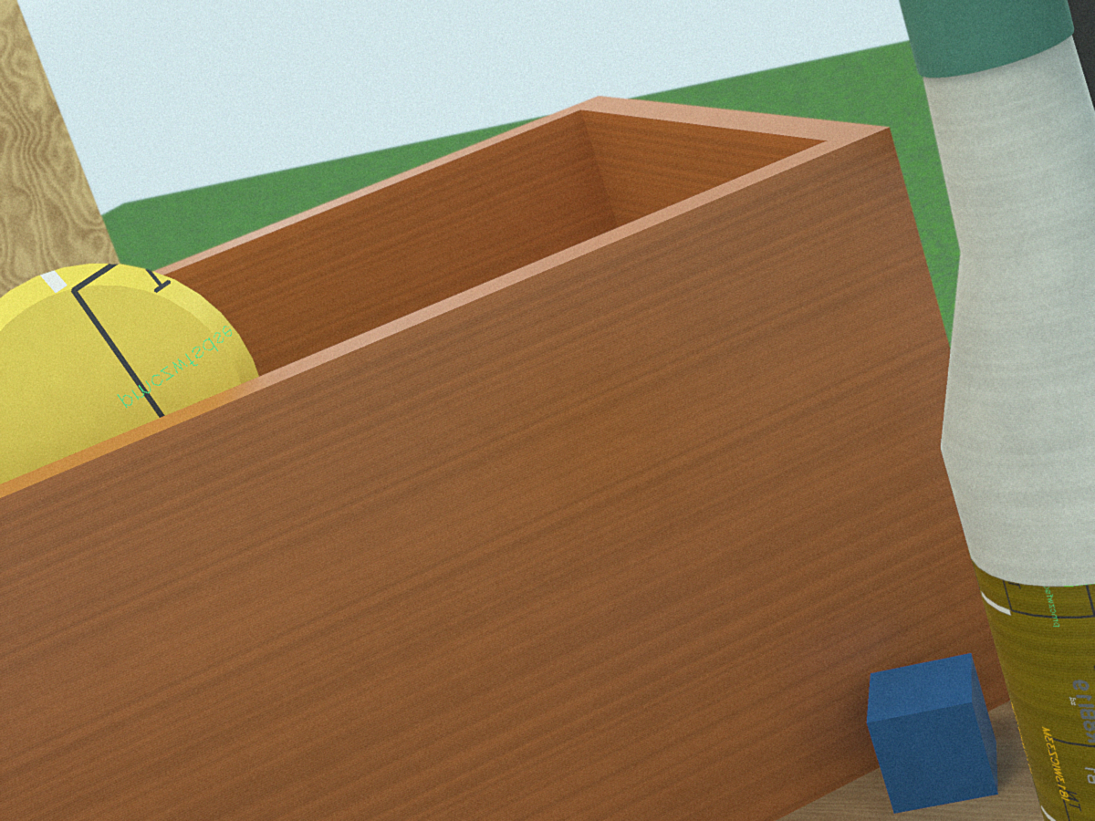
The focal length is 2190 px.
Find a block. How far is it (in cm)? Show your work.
Position in the image: (933, 733)
Opposite edges: (917, 664), (946, 804)
Span in the image = sqrt((946 - 917)^2 + (804 - 664)^2) = 143 px
Physical span: about 3.9 cm
Depth = focal length * physical span / span in the image = 2190 * 3.9 / 143 = 59.7 cm
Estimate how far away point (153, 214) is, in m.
6.332
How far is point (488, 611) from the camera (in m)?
0.564
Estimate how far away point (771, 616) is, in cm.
59.5
